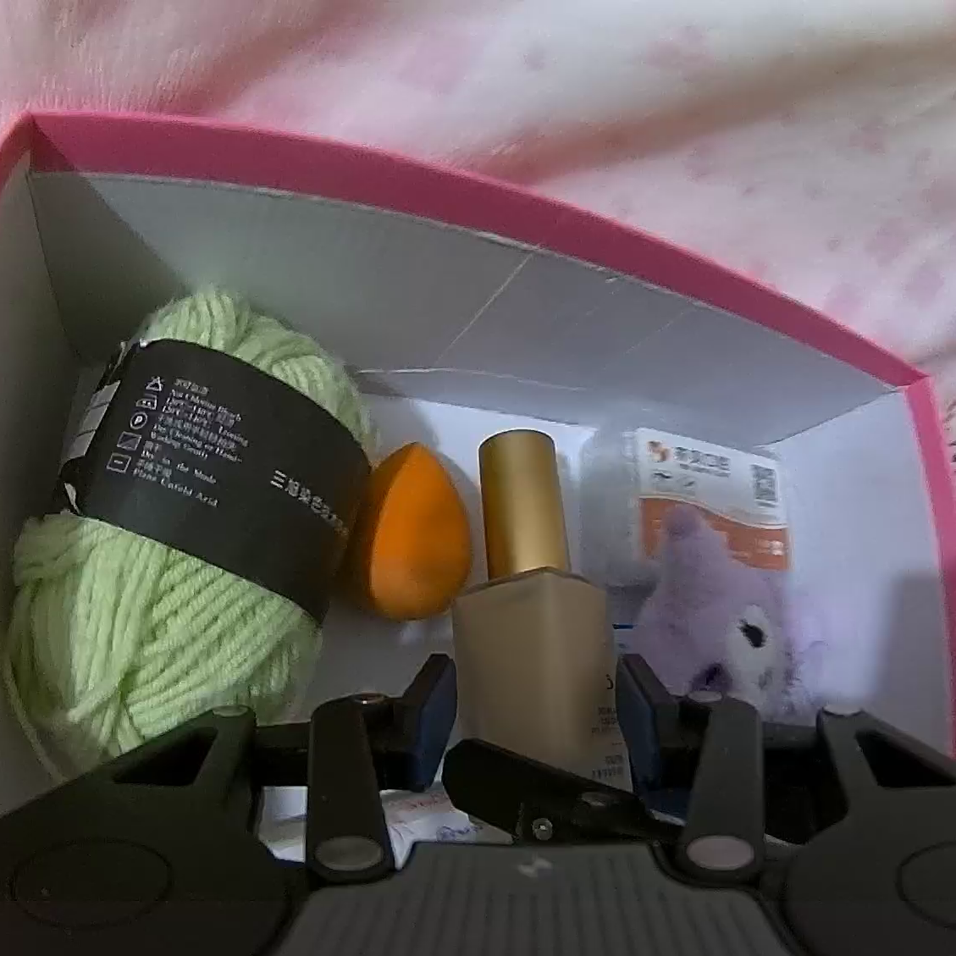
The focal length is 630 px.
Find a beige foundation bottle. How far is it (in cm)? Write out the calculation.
Location: (538, 652)
Opposite edges: (452, 623), (606, 605)
Size in the image = sqrt((606 - 452)^2 + (623 - 605)^2) = 155 px
True size: about 4.1 cm
Distance from the camera = focal length * true size / size in the image = 630 * 4.1 / 155 = 16.7 cm
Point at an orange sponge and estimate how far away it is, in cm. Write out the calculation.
Location: (418, 542)
Opposite edges: (389, 619), (441, 462)
Size in the image = sqrt((441 - 389)^2 + (619 - 462)^2) = 165 px
True size: about 4.7 cm
Distance from the camera = focal length * true size / size in the image = 630 * 4.7 / 165 = 17.9 cm
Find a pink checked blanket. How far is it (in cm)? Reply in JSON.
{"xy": [609, 111], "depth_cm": 12.9}
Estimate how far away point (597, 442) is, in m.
0.233
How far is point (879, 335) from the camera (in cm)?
19.9
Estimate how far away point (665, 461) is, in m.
0.220
